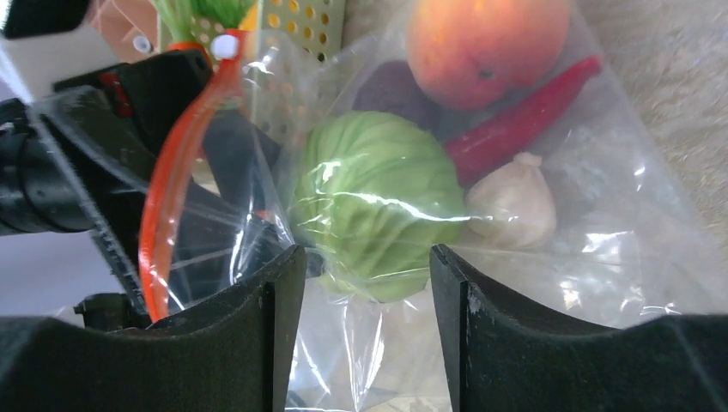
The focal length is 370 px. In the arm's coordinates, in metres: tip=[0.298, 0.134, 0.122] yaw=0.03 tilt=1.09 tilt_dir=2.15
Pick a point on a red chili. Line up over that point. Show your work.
Red chili: at (486, 146)
Going straight down, the gripper lands at: (401, 245)
Error right in the picture ≈ 0.009 m
Error up in the picture ≈ 0.049 m
Picture right, in the arm's axes = (cos(yaw), sin(yaw)) = (cos(0.03), sin(0.03)) = (1.000, 0.030)
Picture up, in the arm's axes = (-sin(yaw), cos(yaw)) = (-0.030, 1.000)
Move = error right × picture right + error up × picture up = 0.009 × (1.000, 0.030) + 0.049 × (-0.030, 1.000) = (0.008, 0.049) m
Target = tip + move = (0.298, 0.134) + (0.008, 0.049) = (0.306, 0.183) m
Length of the move = √(0.008² + 0.049²) = 0.050 m
Lined up to begin with (within 0.02 m)? 0.050 ≥ 0.02, so no
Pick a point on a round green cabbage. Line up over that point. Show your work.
Round green cabbage: at (378, 199)
Going straight down, the gripper lands at: (401, 245)
Error right in the picture ≈ -0.005 m
Error up in the picture ≈ 0.020 m
Picture right, in the arm's axes = (cos(yaw), sin(yaw)) = (cos(0.03), sin(0.03)) = (1.000, 0.030)
Picture up, in the arm's axes = (-sin(yaw), cos(yaw)) = (-0.030, 1.000)
Move = error right × picture right + error up × picture up = -0.005 × (1.000, 0.030) + 0.020 × (-0.030, 1.000) = (-0.006, 0.020) m
Target = tip + move = (0.298, 0.134) + (-0.006, 0.020) = (0.292, 0.154) m
Length of the move = √((-0.006)² + 0.020²) = 0.021 m
Lined up to begin with (within 0.02 m)? 0.021 ≥ 0.02, so no
